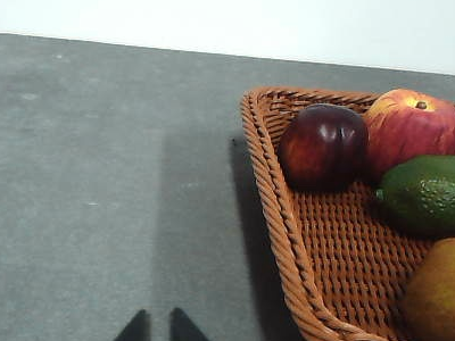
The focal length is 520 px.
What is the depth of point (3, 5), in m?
0.68
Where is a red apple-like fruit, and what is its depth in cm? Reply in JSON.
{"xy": [414, 127], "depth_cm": 36.2}
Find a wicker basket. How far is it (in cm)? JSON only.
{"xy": [290, 258], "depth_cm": 24.4}
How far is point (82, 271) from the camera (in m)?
0.31
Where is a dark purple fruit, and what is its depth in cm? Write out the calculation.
Location: (323, 146)
Endpoints: (321, 104), (321, 191)
Size in the image = 191 - 104 = 87 px
Physical size ~ 6.4 cm
Distance = focal length * physical size / size in the image = 520 * 6.4 / 87 = 38.3 cm
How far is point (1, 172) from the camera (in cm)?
40.2
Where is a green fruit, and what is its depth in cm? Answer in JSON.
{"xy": [443, 194], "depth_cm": 32.5}
